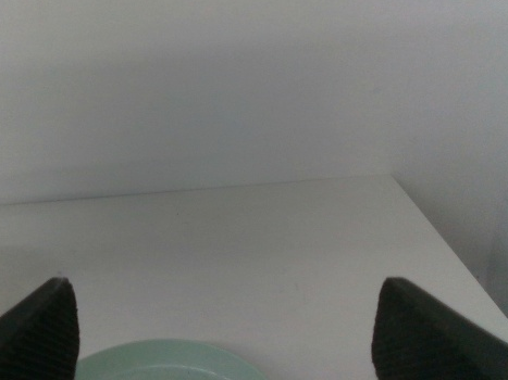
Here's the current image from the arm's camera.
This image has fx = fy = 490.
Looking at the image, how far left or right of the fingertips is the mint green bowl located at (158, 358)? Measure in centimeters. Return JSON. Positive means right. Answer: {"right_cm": -3.6}
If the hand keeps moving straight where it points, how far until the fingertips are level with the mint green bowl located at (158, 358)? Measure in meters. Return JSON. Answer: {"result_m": 0.191}
